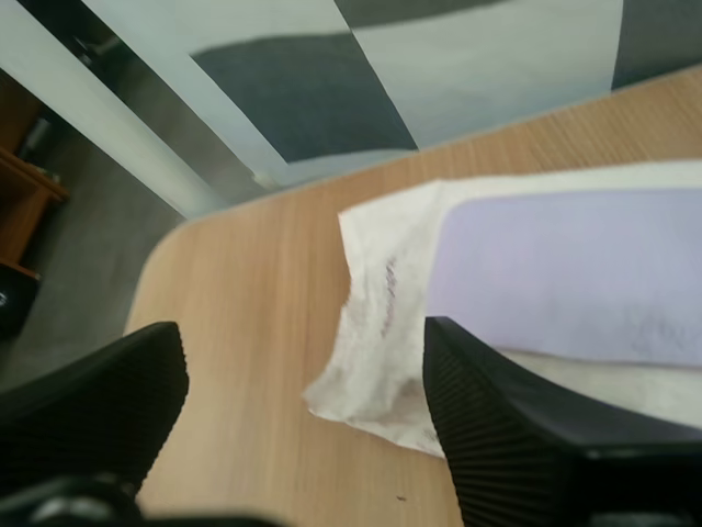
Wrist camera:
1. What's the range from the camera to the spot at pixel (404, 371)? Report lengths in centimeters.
approximately 16.2 cm
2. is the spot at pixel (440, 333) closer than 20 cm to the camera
yes
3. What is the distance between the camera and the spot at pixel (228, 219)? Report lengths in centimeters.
approximately 35.6 cm
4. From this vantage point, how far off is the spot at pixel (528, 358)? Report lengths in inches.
approximately 5.4 in
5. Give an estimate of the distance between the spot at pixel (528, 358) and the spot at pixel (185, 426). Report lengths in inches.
approximately 8.9 in
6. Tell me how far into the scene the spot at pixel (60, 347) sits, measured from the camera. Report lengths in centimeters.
approximately 151.4 cm
